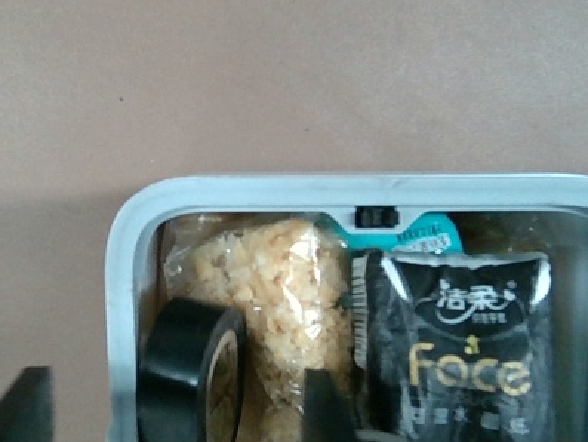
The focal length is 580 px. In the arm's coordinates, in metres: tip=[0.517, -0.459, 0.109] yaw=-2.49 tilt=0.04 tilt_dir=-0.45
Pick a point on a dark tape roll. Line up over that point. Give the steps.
Dark tape roll: at (193, 358)
Spot straight below the gripper: (175, 418)
Offset right in the picture ≈ 0.006 m
Offset up in the picture ≈ 0.019 m
Picture right, in the arm's axes = (cos(yaw), sin(yaw)) = (cos(-2.49), sin(-2.49)) = (-0.795, -0.606)
Picture up, in the arm's axes = (-sin(yaw), cos(yaw)) = (0.606, -0.795)
Move = offset right × picture right + offset up × picture up = 0.006 × (-0.795, -0.606) + 0.019 × (0.606, -0.795) = (0.007, -0.019) m
Goal = tip + move = (0.517, -0.459) + (0.007, -0.019) = (0.524, -0.478) m
Length of the move = √(0.007² + (-0.019)²) = 0.02025 m
Lined up already (within 0.02 m)? 0.02025 ≥ 0.02, so no
